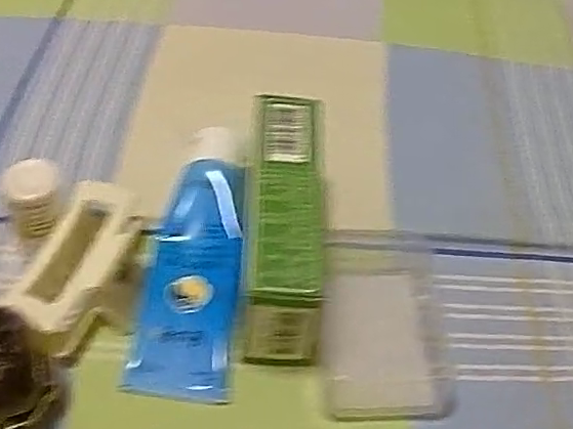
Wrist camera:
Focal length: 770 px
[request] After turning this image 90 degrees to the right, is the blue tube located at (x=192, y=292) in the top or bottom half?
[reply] top
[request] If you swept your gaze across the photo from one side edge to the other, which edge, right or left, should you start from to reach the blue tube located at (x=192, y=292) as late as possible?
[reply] right
